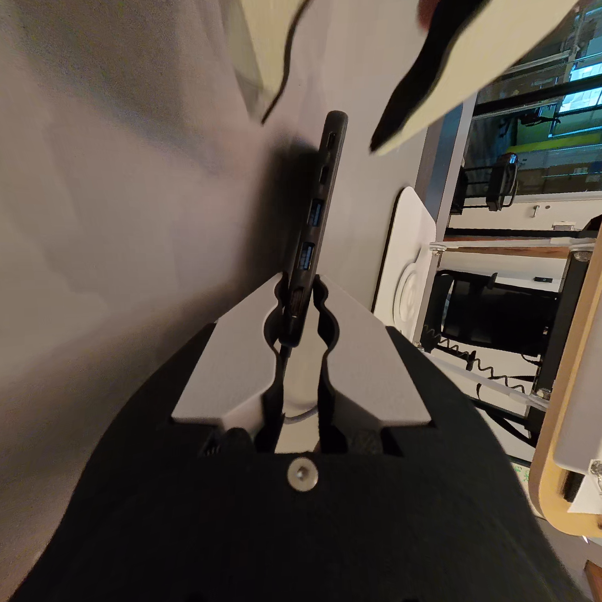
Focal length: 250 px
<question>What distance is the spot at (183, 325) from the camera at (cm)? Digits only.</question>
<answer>11.3</answer>
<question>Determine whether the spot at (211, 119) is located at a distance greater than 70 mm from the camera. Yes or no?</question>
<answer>Yes</answer>
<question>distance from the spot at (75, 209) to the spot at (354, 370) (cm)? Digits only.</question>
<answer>10.0</answer>
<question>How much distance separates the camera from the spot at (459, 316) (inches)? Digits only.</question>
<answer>72.0</answer>
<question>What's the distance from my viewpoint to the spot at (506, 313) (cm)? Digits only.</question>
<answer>165.9</answer>
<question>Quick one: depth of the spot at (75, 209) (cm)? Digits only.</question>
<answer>7.9</answer>
